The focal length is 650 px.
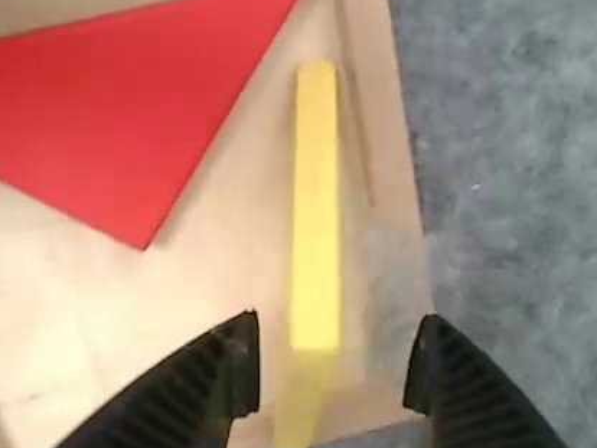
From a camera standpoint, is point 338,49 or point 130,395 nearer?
point 130,395

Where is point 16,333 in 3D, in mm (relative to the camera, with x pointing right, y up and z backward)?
(-65, -25, -151)

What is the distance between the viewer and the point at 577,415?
7.34 inches

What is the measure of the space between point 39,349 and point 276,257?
5.9 cm

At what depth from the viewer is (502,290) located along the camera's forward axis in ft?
0.56

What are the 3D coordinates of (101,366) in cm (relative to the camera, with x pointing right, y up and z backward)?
(-4.7, -3.4, -15.7)

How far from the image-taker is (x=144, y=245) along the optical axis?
0.462 ft

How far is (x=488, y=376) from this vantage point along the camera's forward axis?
0.11 meters

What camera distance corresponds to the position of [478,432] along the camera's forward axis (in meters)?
0.09

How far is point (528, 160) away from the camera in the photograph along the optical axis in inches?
6.29

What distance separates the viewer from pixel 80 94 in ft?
0.42

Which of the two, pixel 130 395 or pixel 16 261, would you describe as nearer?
pixel 130 395

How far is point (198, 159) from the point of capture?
137 millimetres

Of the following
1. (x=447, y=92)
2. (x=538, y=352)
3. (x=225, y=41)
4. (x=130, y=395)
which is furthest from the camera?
(x=538, y=352)

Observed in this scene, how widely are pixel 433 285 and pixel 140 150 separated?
0.08m

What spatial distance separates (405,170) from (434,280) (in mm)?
35

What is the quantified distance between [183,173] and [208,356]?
4.3 cm

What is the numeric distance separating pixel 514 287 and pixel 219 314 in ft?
0.25

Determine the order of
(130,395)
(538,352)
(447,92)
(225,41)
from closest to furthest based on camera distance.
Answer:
1. (130,395)
2. (225,41)
3. (447,92)
4. (538,352)

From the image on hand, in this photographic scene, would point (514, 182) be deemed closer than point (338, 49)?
No

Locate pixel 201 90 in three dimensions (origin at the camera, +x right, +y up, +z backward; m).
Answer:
(-0.020, 0.027, -0.133)

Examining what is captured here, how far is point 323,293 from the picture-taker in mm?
112

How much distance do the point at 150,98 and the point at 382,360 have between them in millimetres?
83
